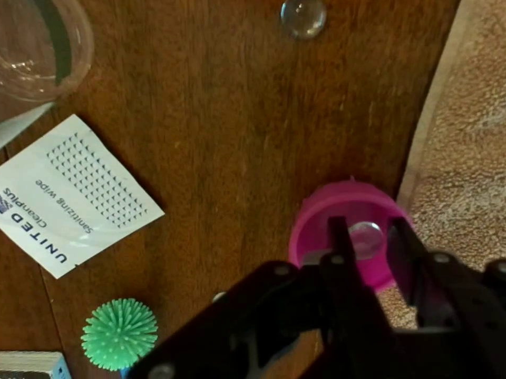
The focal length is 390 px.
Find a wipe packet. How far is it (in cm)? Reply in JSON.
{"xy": [65, 197], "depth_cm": 20.1}
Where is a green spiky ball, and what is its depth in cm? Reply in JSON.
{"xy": [119, 334], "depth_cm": 21.3}
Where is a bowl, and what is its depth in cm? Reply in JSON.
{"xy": [350, 197], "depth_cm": 17.1}
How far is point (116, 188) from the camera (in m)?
0.199
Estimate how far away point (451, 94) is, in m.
0.178
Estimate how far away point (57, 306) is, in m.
0.237
